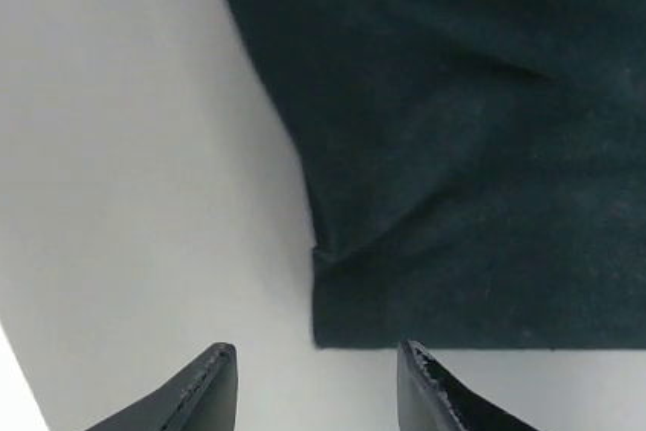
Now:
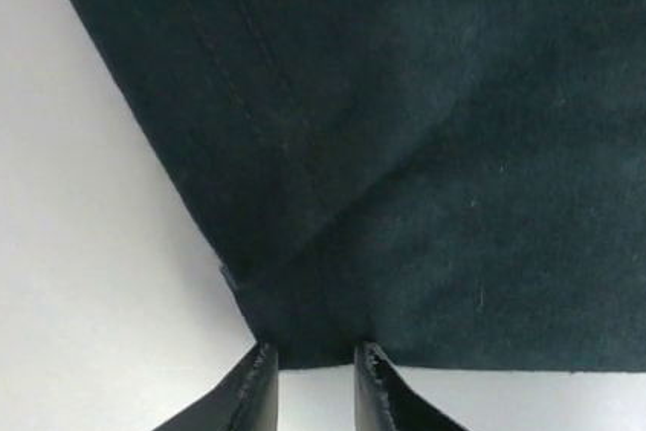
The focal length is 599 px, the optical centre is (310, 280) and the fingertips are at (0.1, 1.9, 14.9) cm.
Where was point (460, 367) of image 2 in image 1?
[472, 347]
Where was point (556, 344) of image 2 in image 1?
[539, 321]
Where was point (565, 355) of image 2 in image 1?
[546, 330]
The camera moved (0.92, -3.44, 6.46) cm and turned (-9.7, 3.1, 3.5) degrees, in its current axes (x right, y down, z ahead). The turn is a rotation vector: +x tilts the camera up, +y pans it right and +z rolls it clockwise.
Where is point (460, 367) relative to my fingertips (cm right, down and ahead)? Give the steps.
In image 1: (472, 347)
Lens distortion: small
Corrected for the turn = (472, 347) rotated by (9.7, -3.1, -3.5) degrees = (438, 236)
Parallax in y = 236 - 367 = -131 px
Pixels from centre = 236 - 280 = -44 px
Depth = (focal length * move down - pixels from centre * move ahead) / parallax = (599 * (-3.44) - (-44) * 6.46) / (-131) = (-2060.56 - (-284.24)) / (-131) = -1776.32 / (-131) = 13.6 cm
Right of the camera = (x - centre x) * depth / focal length = (460 - 310) * 13.6 / 599 = 3.4 cm
Down from the camera = (y - centre y) * depth / focal length = (367 - 280) * 13.6 / 599 = 2.0 cm
From the fingertips = (right, down, depth) - fingertips = (3.4, 2.0, 13.6) - (0.1, 1.9, 14.9) = (3.3, 0.1, -1.3) cm
Between the fingers? maybe
